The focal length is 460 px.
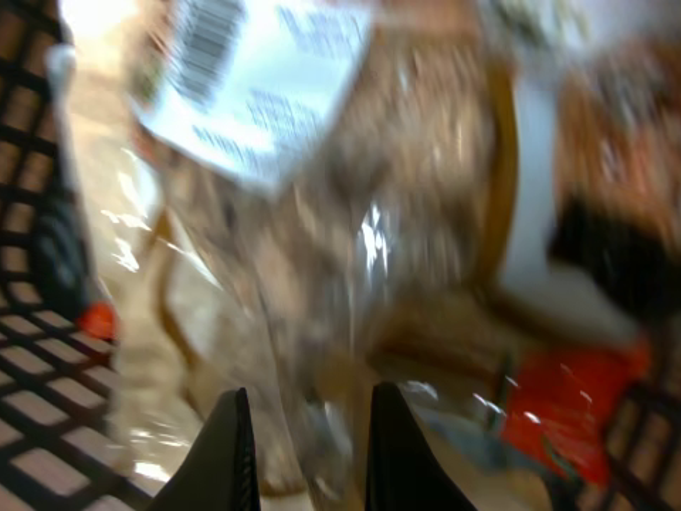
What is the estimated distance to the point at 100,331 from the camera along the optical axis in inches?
10.54

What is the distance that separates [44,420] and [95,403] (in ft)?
0.079

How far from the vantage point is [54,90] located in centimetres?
27.6

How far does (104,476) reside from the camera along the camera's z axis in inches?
6.93

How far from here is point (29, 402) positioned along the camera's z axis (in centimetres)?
19.7

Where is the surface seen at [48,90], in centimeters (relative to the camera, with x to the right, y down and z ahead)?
(-18.0, -10.2, 27.3)

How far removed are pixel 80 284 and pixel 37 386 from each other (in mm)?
99

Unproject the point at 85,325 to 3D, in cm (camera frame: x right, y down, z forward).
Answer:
(-15.7, 4.3, 27.5)

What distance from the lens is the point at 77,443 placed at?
7.33 inches

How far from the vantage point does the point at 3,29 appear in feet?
0.788

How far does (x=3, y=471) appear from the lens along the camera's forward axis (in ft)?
0.522

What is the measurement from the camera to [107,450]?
0.619 ft

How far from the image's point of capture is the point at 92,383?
228 mm

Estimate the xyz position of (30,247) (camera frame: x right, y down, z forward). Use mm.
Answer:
(-207, -5, 297)
